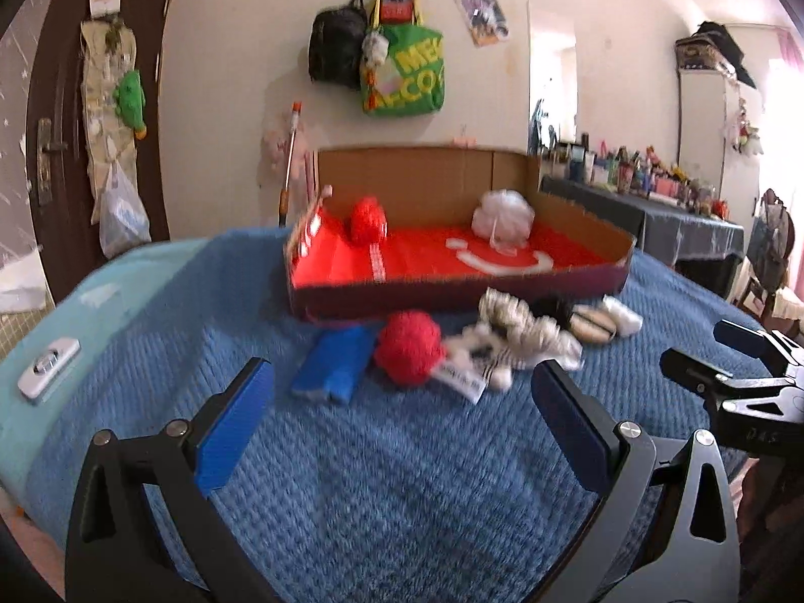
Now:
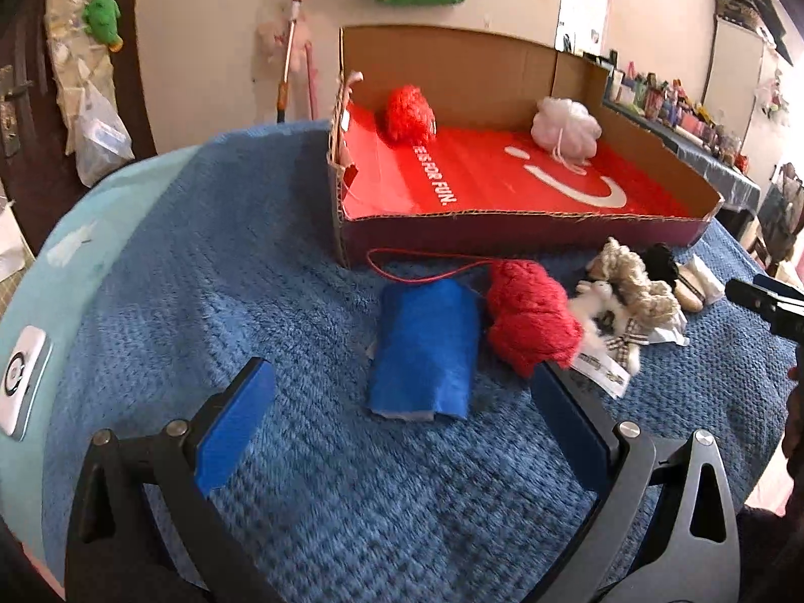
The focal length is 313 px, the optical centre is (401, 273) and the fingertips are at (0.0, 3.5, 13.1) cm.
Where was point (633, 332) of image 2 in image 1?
[504, 358]
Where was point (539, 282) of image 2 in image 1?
[412, 321]
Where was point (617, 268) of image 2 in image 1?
[494, 313]
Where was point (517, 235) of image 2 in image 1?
[419, 297]
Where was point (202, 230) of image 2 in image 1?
[207, 294]
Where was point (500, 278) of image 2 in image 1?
[391, 322]
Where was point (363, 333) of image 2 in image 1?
[299, 355]
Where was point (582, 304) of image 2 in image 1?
[461, 340]
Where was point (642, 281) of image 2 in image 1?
[513, 320]
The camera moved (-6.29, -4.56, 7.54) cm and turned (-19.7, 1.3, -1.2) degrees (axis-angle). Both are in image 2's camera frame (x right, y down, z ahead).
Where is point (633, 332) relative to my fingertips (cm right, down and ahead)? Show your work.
Match in image 1: (504, 358)
Lens distortion: too large to triangulate
Estimated depth ≈ 13.7 cm
Right of the camera ≈ 13.0 cm
Down from the camera ≈ 3.3 cm
Offset = (right, down, depth) - fingertips = (13.0, 3.3, 13.7) - (0.0, 3.5, 13.1) = (13.0, -0.2, 0.6) cm
If I closed now, would that point be between the fingertips? no
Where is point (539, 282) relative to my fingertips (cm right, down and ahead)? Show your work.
Match in image 1: (412, 321)
Lens distortion: small
Corrected for the turn = (412, 321) rotated by (19.7, -1.3, 1.2) degrees = (405, 212)
Shift in x = 405 - 539 = -134 px
Pixels from centre = 405 - 401 = 4 px
Depth = (focal length × move right - pixels from centre × move ahead) / shift = (313 × (-6.29) - 4 × 7.54) / (-134) = (-1968.77 - 30.16) / (-134) = -1998.93 / (-134) = 14.9 cm
Right of the camera ≈ 7.1 cm
Down from the camera ≈ 0.4 cm
Offset = (right, down, depth) - fingertips = (7.1, 0.4, 14.9) - (0.0, 3.5, 13.1) = (7.1, -3.1, 1.8) cm
If I closed now, would that point be between the fingertips? no
